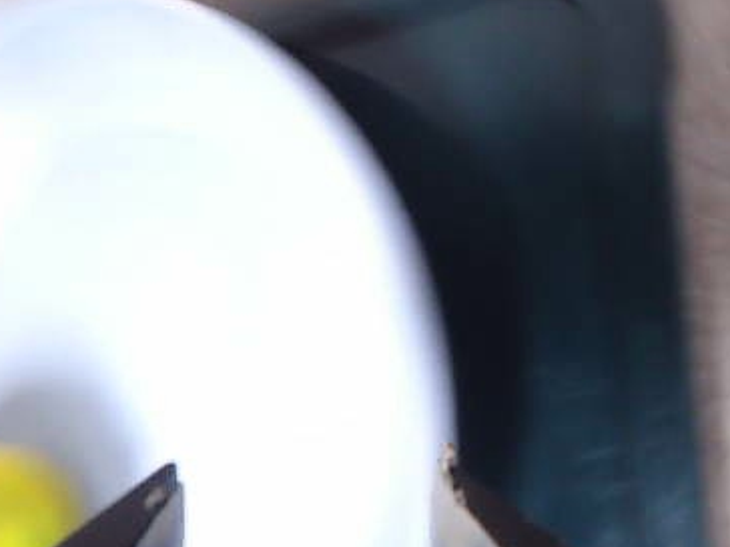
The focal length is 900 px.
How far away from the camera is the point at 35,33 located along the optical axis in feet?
0.72

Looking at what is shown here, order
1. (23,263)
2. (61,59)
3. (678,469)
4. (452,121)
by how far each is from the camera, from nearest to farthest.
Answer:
(678,469) → (452,121) → (61,59) → (23,263)

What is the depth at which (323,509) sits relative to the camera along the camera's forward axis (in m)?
0.20

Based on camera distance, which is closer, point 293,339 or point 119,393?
point 293,339

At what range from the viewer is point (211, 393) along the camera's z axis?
0.22 m

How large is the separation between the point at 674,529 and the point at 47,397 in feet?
0.54

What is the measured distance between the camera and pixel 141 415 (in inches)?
9.11

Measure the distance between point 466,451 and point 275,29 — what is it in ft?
0.34

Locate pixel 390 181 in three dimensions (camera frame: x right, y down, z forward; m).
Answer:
(0.005, -0.020, 0.199)

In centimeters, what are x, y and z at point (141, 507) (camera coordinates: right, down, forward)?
(-2.8, 2.9, 10.9)

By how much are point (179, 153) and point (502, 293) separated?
8.6 cm

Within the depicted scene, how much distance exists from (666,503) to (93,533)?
0.365 ft

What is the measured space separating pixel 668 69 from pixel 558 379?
61 mm

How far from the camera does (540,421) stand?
0.600ft

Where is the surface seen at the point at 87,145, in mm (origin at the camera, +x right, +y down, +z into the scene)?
(-72, -33, 233)

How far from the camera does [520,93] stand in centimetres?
18.4

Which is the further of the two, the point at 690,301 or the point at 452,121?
the point at 452,121

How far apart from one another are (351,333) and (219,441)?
0.05 m

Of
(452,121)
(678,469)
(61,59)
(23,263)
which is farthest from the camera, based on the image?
(23,263)

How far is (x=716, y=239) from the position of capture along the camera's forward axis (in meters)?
0.17

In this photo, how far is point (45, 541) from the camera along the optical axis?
210 mm

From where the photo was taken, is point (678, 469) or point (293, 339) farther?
point (293, 339)

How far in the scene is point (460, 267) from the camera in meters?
0.19
